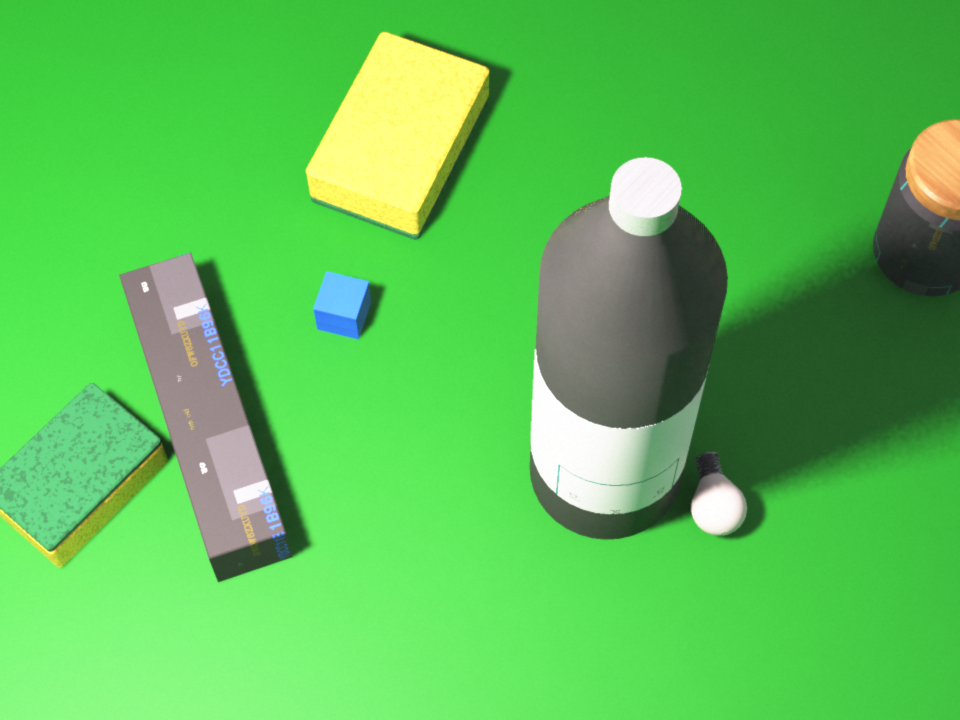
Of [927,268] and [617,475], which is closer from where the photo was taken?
[617,475]

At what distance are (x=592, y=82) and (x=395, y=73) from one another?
0.131 meters

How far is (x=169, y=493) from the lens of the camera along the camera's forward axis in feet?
3.505

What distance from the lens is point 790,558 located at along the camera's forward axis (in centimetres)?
104.9

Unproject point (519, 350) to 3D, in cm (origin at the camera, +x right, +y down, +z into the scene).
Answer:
(2.4, -0.6, 110.8)

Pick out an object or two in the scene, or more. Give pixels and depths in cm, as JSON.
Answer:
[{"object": "bulb", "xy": [716, 498], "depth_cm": 103.3}, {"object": "sponge", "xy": [399, 135], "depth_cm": 113.3}]

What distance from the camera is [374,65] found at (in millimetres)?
1156

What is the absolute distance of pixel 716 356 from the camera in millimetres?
1106

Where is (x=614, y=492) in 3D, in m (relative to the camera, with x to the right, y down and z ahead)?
(0.072, 0.071, 0.990)

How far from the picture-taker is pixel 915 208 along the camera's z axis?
1.051 metres

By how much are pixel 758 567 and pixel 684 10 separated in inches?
15.25

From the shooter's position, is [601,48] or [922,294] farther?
[601,48]

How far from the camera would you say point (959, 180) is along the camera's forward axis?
103.7cm

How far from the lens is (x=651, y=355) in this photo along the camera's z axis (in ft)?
2.773

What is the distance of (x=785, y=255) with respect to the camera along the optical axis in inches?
44.72

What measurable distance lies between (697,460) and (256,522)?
0.253 metres

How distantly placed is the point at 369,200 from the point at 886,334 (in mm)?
321

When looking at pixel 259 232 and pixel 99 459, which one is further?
pixel 259 232
